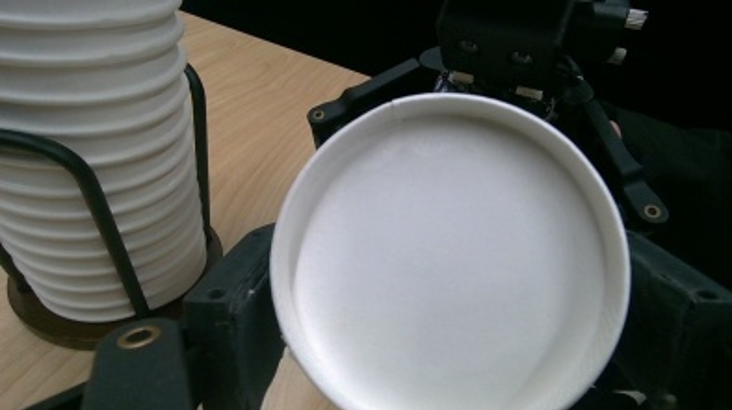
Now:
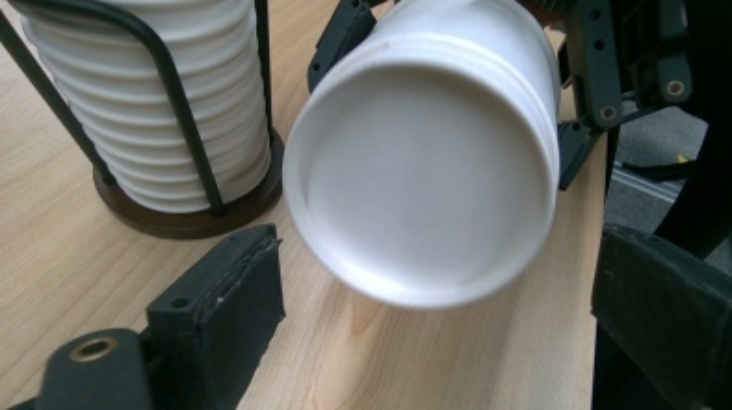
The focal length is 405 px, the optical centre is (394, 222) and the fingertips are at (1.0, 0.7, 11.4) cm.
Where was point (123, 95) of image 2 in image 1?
[44, 212]
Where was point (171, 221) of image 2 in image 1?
[88, 332]
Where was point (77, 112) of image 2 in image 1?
out of view
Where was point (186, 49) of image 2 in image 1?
[113, 170]
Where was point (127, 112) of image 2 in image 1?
[47, 227]
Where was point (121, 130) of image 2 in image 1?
[41, 244]
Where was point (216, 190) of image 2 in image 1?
[142, 297]
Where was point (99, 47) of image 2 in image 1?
[20, 170]
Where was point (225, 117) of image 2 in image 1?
[154, 228]
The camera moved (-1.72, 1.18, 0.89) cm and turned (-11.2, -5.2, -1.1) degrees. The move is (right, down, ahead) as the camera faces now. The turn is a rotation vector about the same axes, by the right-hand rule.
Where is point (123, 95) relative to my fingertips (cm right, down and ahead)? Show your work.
In image 1: (44, 212)
Lens distortion: small
Without the rotation = (44, 212) rotated by (11.2, 5.2, 1.1) degrees = (97, 129)
Disparity in y = 129 − 95 = 34 px
Pixels from centre = 129 − 222 = -93 px
Depth = (focal length × move down − pixels from centre × move ahead) / disparity = (405 × 1.18 − (-93) × 0.89) / 34 = (477.9 − (-82.77)) / 34 = 560.67 / 34 = 16.5 cm
Right of the camera ≈ -11.2 cm
Down from the camera ≈ -5.3 cm
Offset = (right, down, depth) − fingertips = (-11.2, -5.3, 16.5) − (1.0, 0.7, 11.4) = (-12.2, -6.0, 5.1) cm
If I closed now, would that point be between the fingertips? no
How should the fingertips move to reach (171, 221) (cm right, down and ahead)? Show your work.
In image 1: (88, 332)
Lens distortion: small, but there's too little parallax to triangulate reliably
Estimated depth ≈ 21.8 cm
Right of the camera = (x − centre x) × depth / focal length = (171 − 394) × 21.8 / 405 = -12.0 cm
Down from the camera = (y − centre y) × depth / focal length = (221 − 222) × 21.8 / 405 = -0.1 cm
Offset = (right, down, depth) − fingertips = (-12.0, -0.1, 21.8) − (1.0, 0.7, 11.4) = (-13.0, -0.8, 10.4) cm
If I closed now, would that point be between the fingertips? no
